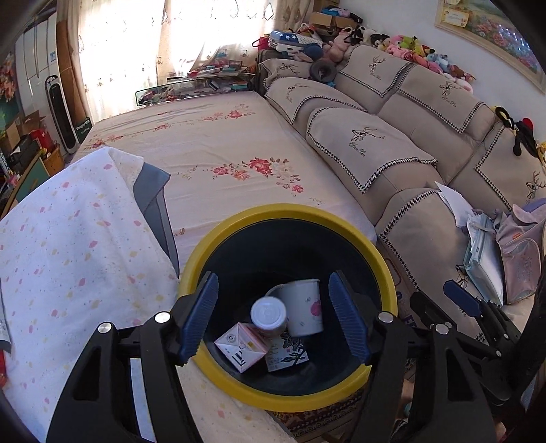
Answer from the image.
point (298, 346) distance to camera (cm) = 30.8
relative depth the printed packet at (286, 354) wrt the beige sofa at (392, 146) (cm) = -51.7
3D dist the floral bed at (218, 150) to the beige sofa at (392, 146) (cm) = 93.1
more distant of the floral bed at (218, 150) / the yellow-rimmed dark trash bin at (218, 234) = floral bed
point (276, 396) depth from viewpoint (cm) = 13.8
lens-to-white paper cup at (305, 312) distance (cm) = 28.0
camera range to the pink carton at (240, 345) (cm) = 20.1
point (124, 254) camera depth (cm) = 17.4
